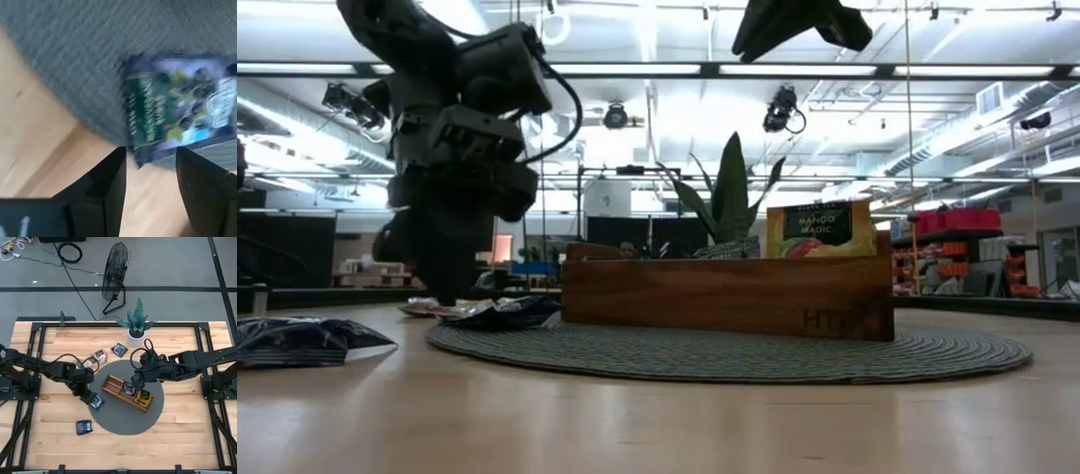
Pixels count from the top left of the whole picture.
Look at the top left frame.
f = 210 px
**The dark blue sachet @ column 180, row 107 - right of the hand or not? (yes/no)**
yes

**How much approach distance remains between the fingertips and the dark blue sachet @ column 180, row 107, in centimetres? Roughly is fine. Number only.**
2

